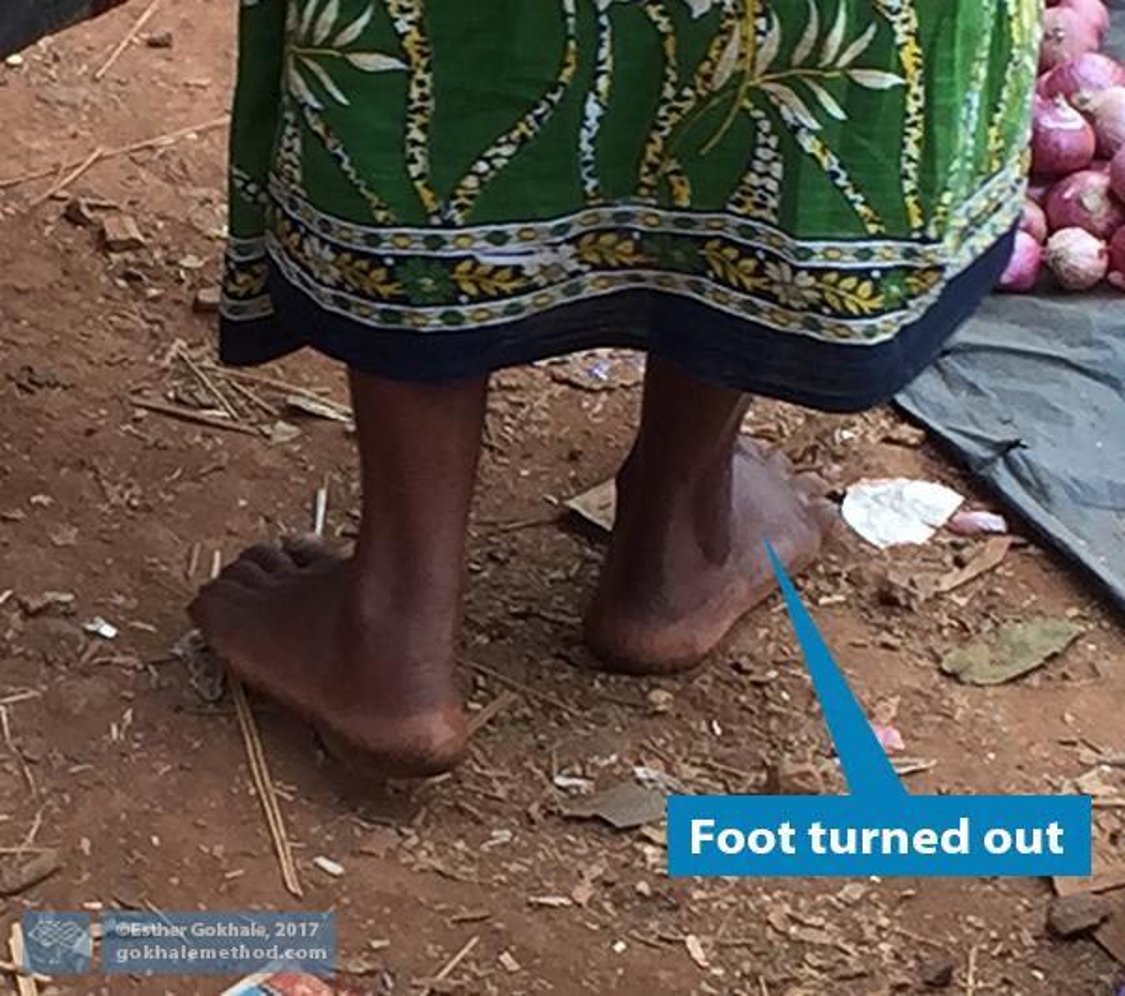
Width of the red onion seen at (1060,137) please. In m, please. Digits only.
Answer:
0.06
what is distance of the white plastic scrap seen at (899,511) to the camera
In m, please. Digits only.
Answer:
2.37
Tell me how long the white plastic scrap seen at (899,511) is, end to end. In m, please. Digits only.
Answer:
0.08
